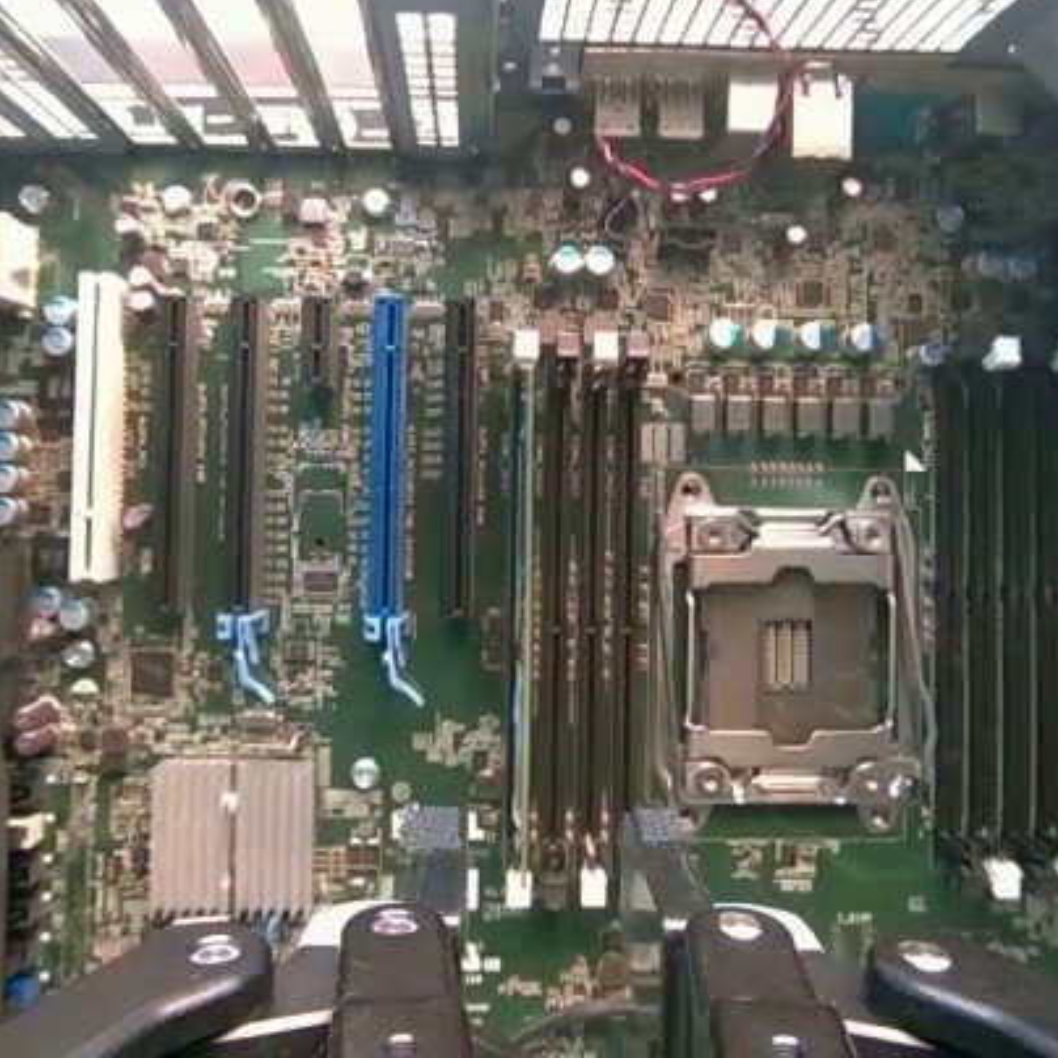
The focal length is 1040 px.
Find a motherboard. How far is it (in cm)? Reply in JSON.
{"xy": [504, 493], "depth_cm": 30.0}
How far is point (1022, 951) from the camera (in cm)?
29.8
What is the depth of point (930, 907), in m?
0.299
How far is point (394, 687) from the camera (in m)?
0.297
